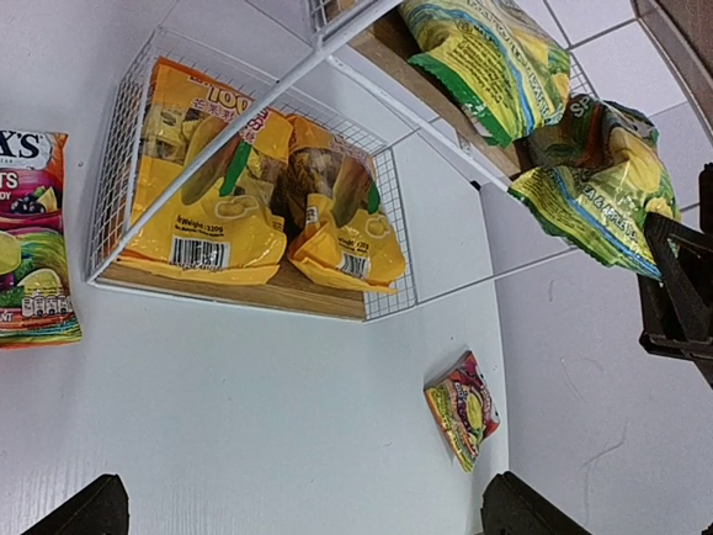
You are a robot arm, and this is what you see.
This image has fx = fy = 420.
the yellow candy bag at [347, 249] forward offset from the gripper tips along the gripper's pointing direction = 30 centimetres
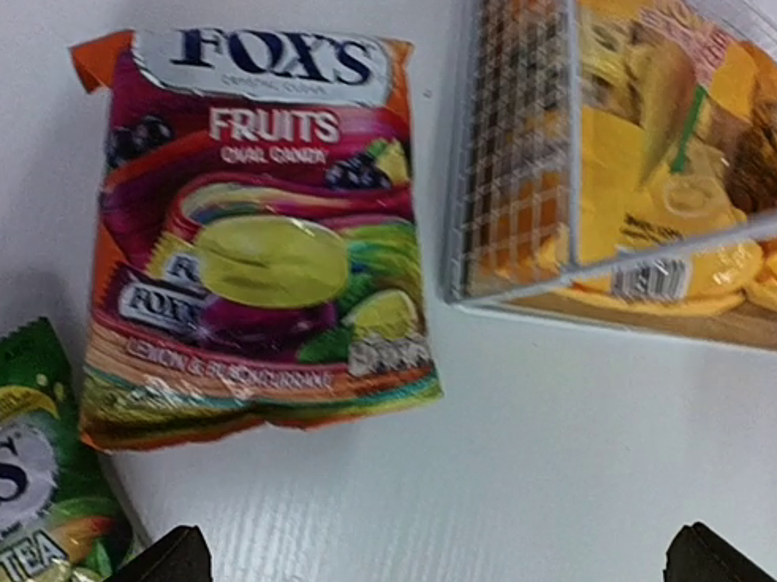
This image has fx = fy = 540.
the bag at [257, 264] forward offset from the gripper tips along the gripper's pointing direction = 9 centimetres
